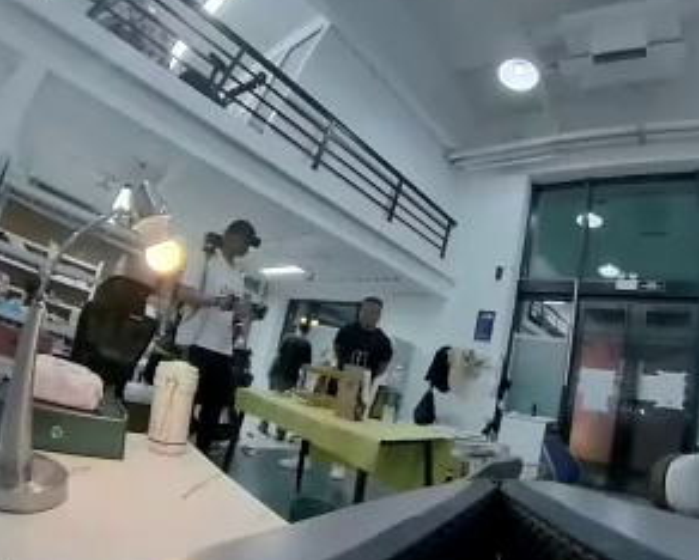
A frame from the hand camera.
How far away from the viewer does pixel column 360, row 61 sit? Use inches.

182.1

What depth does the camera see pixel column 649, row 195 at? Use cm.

381.7

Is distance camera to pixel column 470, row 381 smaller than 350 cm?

no

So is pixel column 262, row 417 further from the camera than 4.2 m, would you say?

no

